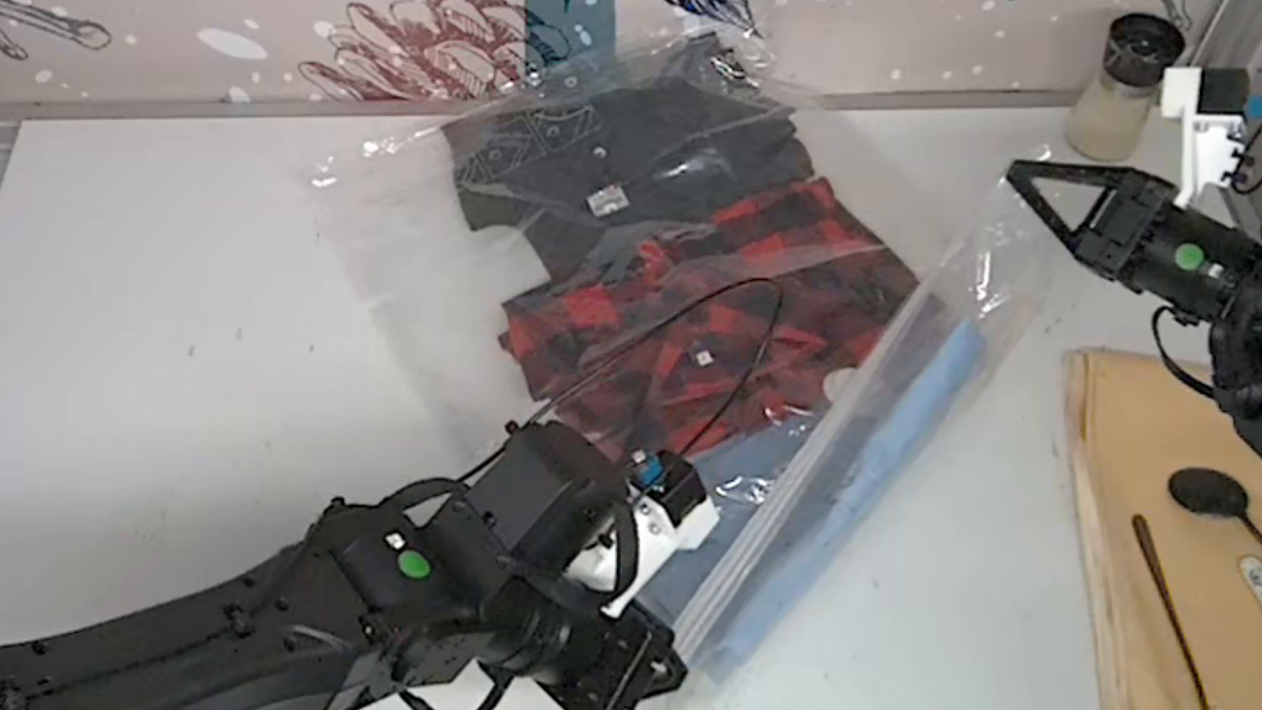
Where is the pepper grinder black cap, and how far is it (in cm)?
(1138, 50), 112.3 cm
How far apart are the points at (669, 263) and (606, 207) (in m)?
0.089
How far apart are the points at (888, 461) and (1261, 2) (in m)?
0.640
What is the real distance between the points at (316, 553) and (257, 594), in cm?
4.2
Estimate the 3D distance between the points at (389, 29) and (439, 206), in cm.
19.0
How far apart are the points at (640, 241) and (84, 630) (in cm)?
68.1
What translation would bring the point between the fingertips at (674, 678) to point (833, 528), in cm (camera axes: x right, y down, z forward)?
10.8, -7.8, 5.0
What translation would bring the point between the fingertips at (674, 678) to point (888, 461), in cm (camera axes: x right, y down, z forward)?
15.0, -11.7, 7.3
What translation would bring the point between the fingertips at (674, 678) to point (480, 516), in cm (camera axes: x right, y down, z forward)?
-11.3, -13.2, -14.5
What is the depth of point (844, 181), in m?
1.149
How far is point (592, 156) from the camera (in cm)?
116.3
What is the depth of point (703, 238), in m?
1.107
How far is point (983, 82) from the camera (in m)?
1.275
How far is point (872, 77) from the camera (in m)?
1.265
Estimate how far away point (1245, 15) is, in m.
1.185
